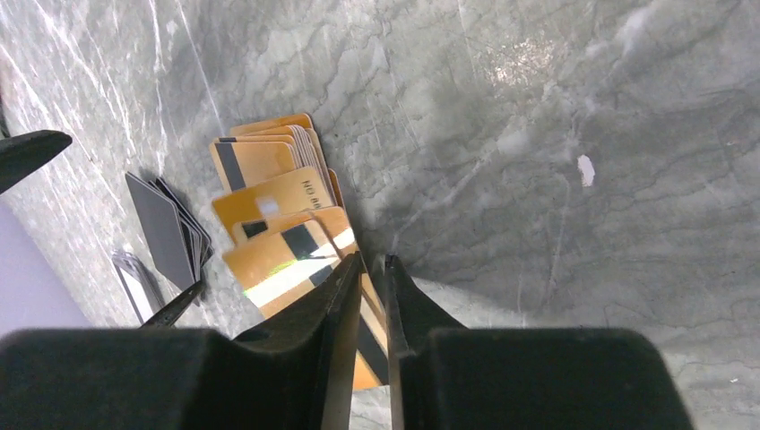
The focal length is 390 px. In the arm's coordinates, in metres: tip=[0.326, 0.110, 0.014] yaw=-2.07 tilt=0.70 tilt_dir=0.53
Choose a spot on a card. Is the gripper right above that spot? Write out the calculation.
Card: at (294, 193)
Going straight down, the gripper lands at: (382, 253)
Gap right in the image ≈ -0.030 m
Gap up in the image ≈ 0.024 m
Image right, in the arm's axes = (cos(yaw), sin(yaw)) = (cos(-2.07), sin(-2.07)) = (-0.479, -0.878)
Image up, in the arm's axes = (-sin(yaw), cos(yaw)) = (0.878, -0.479)
Move = gap right × image right + gap up × image up = -0.030 × (-0.479, -0.878) + 0.024 × (0.878, -0.479) = (0.035, 0.015) m
New position = tip + move = (0.326, 0.110) + (0.035, 0.015) = (0.361, 0.125) m
Length of the move = √(0.035² + 0.015²) = 0.038 m
Lined up (within 0.02 m)? 0.038 ≥ 0.02, so no
